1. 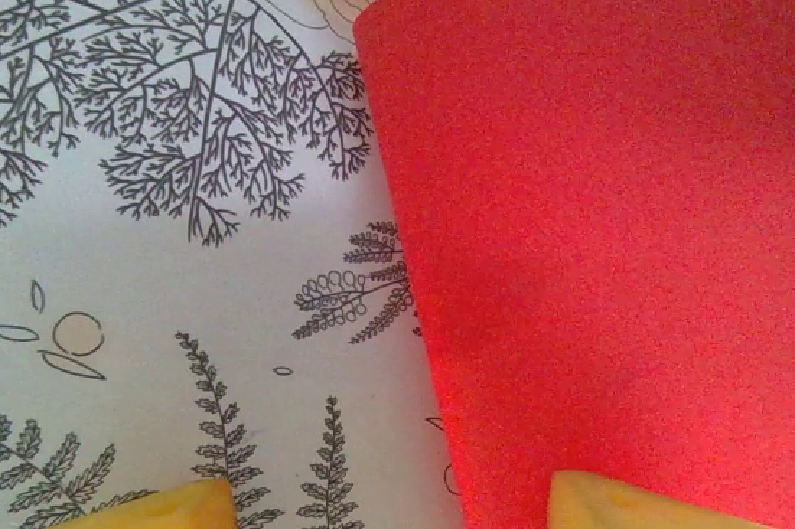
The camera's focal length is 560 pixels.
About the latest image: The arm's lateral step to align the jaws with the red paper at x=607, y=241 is 3.6 cm to the right.
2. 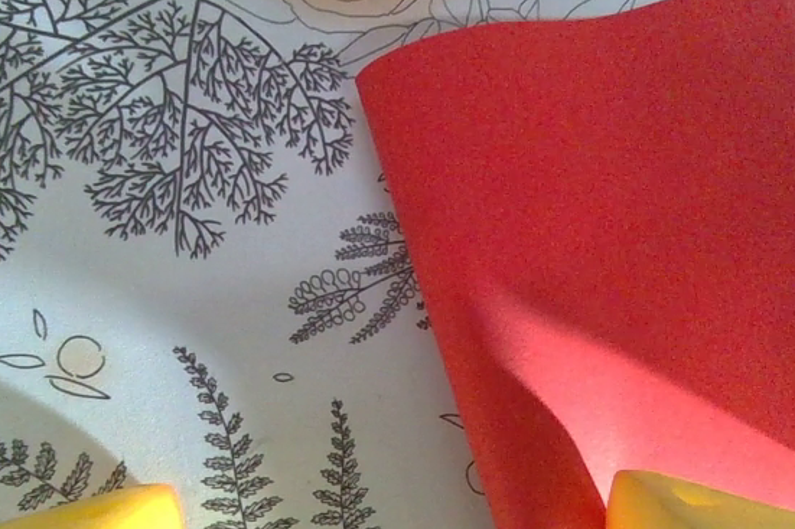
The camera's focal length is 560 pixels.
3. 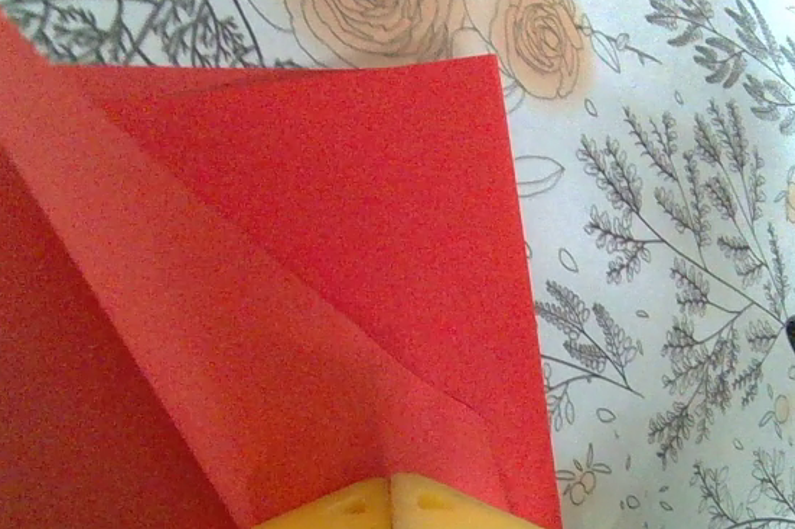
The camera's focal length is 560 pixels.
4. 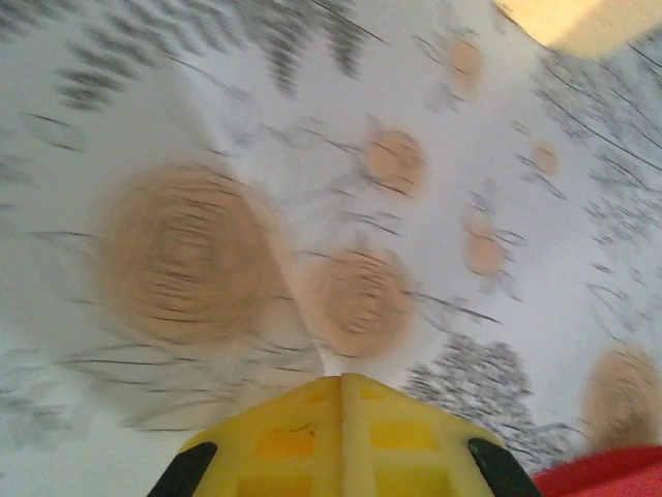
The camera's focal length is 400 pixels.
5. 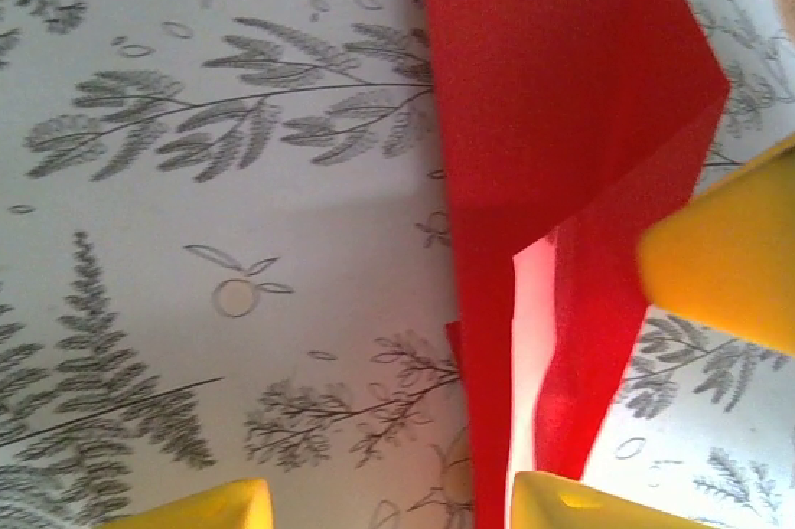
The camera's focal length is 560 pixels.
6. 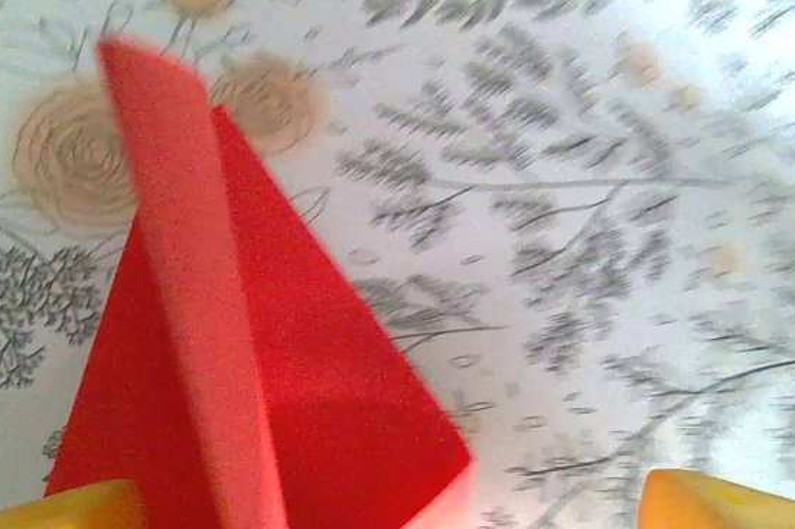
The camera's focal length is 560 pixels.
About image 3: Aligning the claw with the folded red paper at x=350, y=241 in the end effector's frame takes 0.7 cm to the left and 3.9 cm up.
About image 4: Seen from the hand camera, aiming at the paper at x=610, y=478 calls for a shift down.
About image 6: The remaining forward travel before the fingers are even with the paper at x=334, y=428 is 3.6 cm.
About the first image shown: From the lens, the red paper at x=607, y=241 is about 9.3 cm away.
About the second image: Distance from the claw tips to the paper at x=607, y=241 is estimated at 6.1 cm.
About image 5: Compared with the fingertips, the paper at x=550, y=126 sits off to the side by 4.4 cm to the right.
